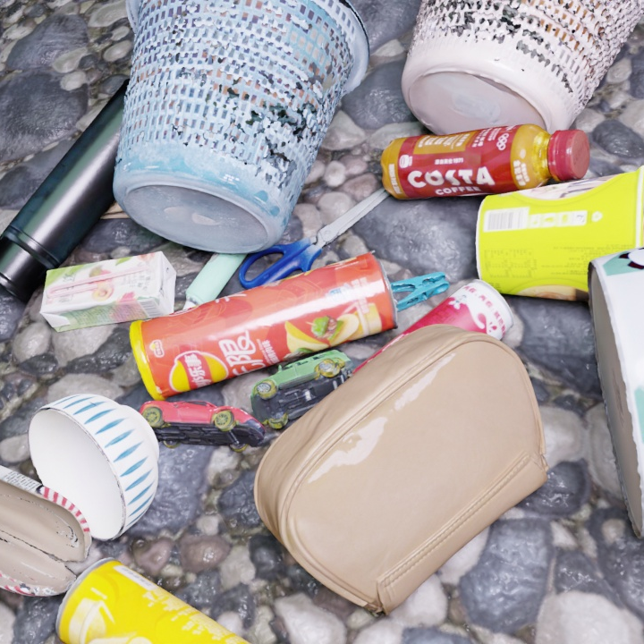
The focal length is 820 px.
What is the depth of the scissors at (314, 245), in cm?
77.8
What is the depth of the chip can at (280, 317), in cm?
69.1
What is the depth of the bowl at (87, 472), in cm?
65.4
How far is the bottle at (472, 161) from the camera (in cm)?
71.1
